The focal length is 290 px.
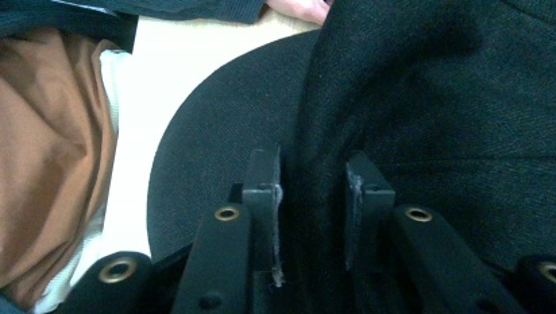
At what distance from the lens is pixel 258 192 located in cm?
7.9

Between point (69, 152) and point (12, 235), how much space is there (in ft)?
0.318

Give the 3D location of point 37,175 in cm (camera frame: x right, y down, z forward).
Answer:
(-25.4, 2.0, 30.6)

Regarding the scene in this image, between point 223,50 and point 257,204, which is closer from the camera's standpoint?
point 257,204

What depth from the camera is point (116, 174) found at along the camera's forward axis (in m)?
0.328

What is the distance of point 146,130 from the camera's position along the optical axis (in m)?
0.335

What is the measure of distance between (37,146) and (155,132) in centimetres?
12.0

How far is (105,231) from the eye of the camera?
320 millimetres

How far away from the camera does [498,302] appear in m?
0.048

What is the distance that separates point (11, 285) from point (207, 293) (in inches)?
16.25

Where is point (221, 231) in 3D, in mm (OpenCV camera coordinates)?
(-13, 17, 68)

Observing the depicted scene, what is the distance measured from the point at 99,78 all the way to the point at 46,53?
59mm

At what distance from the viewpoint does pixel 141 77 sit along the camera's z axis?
0.341 metres

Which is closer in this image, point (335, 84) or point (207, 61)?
point (335, 84)

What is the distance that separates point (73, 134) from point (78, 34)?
0.487 feet

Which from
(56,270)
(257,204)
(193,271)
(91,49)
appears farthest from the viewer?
(91,49)

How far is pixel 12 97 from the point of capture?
0.302 meters

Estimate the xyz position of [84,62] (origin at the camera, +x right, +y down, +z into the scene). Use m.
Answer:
(-0.238, -0.116, 0.356)

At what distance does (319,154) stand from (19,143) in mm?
348

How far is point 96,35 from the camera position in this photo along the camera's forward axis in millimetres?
409

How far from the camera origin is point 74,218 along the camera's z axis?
33.3 centimetres

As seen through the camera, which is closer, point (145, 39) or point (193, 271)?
point (193, 271)

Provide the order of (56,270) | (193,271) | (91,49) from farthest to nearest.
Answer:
(91,49) → (56,270) → (193,271)
